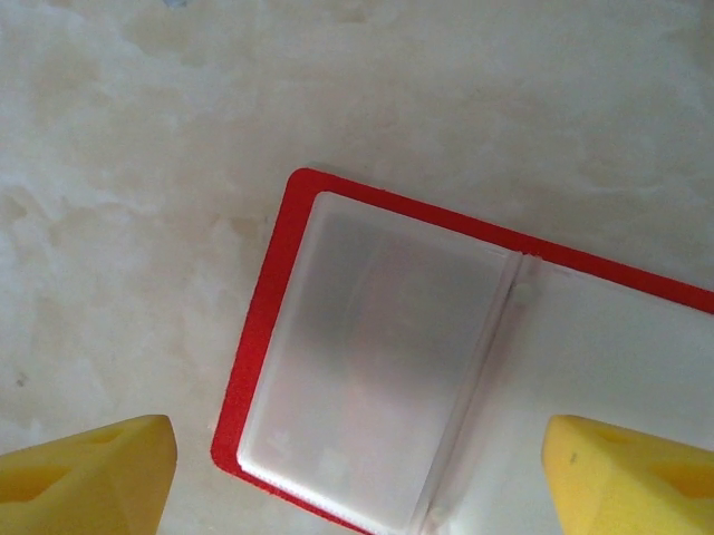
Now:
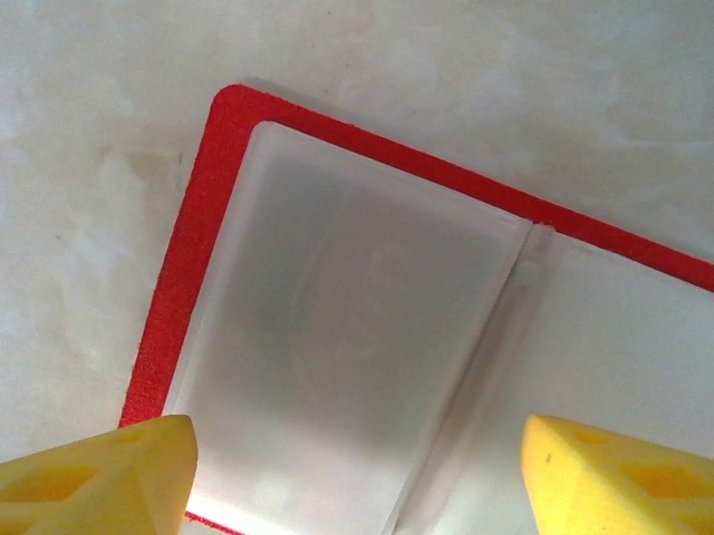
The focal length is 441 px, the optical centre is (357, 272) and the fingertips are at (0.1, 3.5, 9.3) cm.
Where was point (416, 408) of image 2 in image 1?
[442, 398]
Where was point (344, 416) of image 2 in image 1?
[384, 406]
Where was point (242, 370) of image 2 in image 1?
[308, 370]
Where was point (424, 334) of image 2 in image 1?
[444, 340]
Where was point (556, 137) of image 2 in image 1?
[539, 189]
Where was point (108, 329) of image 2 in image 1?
[214, 343]
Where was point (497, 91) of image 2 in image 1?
[490, 158]
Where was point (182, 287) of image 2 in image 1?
[266, 310]
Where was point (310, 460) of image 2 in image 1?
[359, 442]
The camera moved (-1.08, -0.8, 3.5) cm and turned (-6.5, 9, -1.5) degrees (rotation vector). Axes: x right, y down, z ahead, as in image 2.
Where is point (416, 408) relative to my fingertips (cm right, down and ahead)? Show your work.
Match in image 1: (442, 398)
Lens distortion: small
Corrected for the turn = (442, 398) rotated by (6.5, -9, 1.5) degrees = (368, 345)
Disparity in y = 345 − 408 = -63 px
Pixels from centre = 345 − 272 = 73 px
Depth = (focal length × move down − pixels from centre × move ahead) ÷ disparity = (441 × (-0.8) − 73 × 3.5) ÷ (-63) = (-352.8 − 255.5) ÷ (-63) = -608.3 ÷ (-63) = 9.7 cm
Right of the camera = (x − centre x) × depth ÷ focal length = (416 − 357) × 9.7 ÷ 441 = 1.3 cm
Down from the camera = (y − centre y) × depth ÷ focal length = (408 − 272) × 9.7 ÷ 441 = 3.0 cm
From the fingertips = (right, down, depth) − fingertips = (1.3, 3.0, 9.7) − (0.1, 3.5, 9.3) = (1.2, -0.5, 0.4) cm
If I closed now, would that point be between the fingertips? maybe
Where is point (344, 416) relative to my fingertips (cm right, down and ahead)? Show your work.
Match in image 1: (384, 406)
Lens distortion: small
Corrected for the turn = (384, 406) rotated by (6.5, -9, 1.5) degrees = (312, 353)
Disparity in y = 353 − 416 = -63 px
Pixels from centre = 353 − 272 = 81 px
Depth = (focal length × move down − pixels from centre × move ahead) ÷ disparity = (441 × (-0.8) − 81 × 3.5) ÷ (-63) = (-352.8 − 283.5) ÷ (-63) = -636.3 ÷ (-63) = 10.1 cm
Right of the camera = (x − centre x) × depth ÷ focal length = (344 − 357) × 10.1 ÷ 441 = -0.3 cm
Down from the camera = (y − centre y) × depth ÷ focal length = (416 − 272) × 10.1 ÷ 441 = 3.3 cm
From the fingertips = (right, down, depth) − fingertips = (-0.3, 3.3, 10.1) − (0.1, 3.5, 9.3) = (-0.4, -0.2, 0.8) cm
If I closed now, would that point be between the fingertips? maybe
